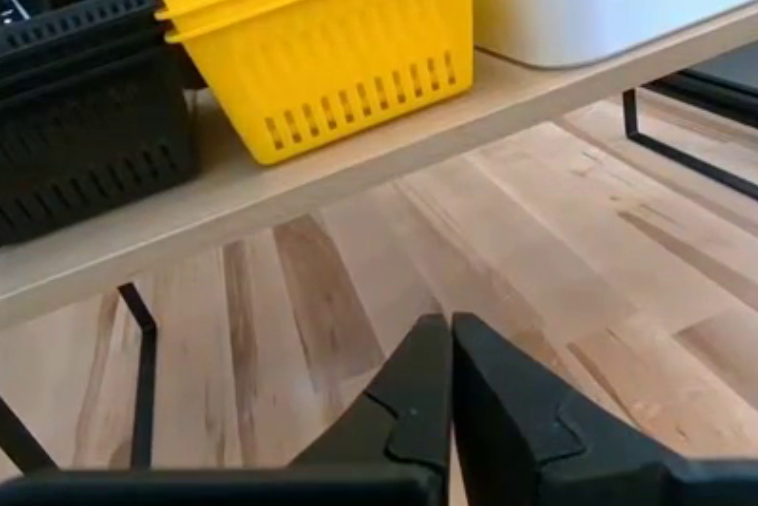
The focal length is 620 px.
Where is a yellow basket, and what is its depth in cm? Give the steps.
Pixel: (341, 58)
Edges: (214, 92), (472, 20)
Size in pixels = sqrt((472 - 214)**2 + (92 - 20)**2) = 268 px
True size ~ 9.9 cm
Distance = focal length * true size / size in pixels = 620 * 9.9 / 268 = 22.9 cm
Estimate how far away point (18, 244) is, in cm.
24.0
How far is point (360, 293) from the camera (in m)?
0.417
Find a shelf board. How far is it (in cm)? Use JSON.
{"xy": [21, 280], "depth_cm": 21.1}
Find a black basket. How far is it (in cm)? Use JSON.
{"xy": [80, 145], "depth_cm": 22.3}
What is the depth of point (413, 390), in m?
0.075
